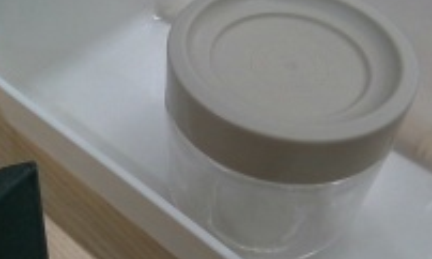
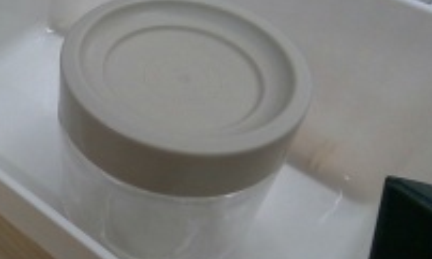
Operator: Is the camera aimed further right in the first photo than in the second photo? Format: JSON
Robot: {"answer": "no"}
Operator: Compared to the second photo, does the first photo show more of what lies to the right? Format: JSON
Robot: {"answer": "no"}
